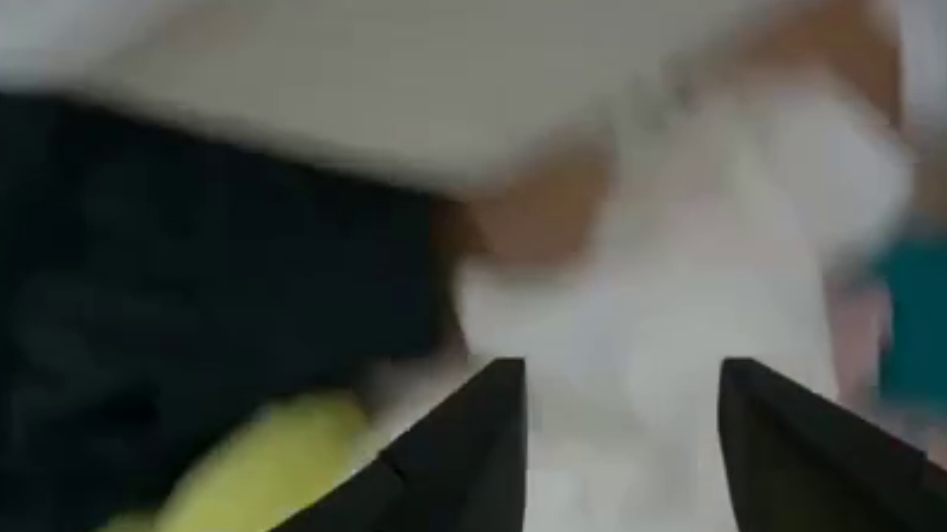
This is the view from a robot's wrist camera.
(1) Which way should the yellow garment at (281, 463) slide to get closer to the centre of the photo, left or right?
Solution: Right
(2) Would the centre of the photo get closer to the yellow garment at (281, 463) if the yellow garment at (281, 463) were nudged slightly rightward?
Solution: Yes
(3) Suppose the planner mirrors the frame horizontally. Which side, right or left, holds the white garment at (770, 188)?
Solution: Left
